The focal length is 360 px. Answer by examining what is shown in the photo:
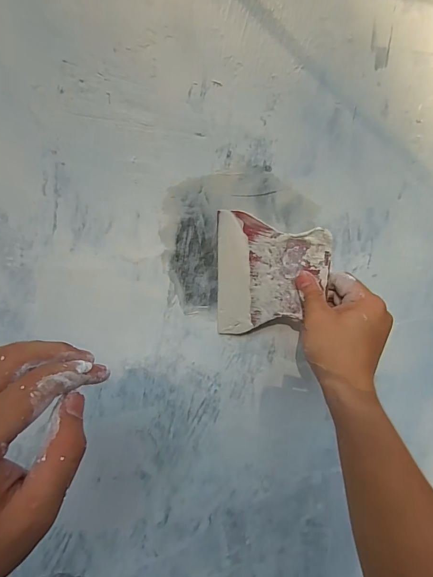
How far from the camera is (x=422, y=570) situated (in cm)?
23.5

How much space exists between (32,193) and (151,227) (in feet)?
0.324

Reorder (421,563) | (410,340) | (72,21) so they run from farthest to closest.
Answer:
(410,340) > (72,21) > (421,563)

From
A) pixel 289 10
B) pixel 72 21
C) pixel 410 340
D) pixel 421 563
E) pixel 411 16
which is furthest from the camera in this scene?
pixel 410 340

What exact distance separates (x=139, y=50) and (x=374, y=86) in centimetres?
22.7

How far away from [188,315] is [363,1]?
33.2 centimetres

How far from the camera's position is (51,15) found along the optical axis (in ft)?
0.848

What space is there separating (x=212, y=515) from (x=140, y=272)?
313 mm

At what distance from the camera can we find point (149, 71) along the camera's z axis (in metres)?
0.289

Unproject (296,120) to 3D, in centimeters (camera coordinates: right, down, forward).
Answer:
(7.5, -15.8, 33.5)

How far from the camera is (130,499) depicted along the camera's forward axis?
1.276 feet

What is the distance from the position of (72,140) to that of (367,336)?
0.282 m

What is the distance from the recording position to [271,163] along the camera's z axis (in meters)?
0.338

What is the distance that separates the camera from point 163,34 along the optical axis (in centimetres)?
28.4

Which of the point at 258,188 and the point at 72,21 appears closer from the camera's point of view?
the point at 72,21

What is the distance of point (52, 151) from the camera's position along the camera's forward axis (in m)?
0.280

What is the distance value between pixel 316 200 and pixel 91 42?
24.1cm

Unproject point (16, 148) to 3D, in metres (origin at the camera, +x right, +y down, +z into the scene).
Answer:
(-0.156, -0.109, 0.272)

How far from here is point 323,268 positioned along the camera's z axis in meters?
0.324

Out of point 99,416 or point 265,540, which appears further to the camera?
point 265,540

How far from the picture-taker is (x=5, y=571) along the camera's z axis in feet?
0.486

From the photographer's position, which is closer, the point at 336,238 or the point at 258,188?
the point at 258,188

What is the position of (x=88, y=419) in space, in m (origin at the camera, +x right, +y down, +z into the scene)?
(-0.127, 0.129, 0.348)
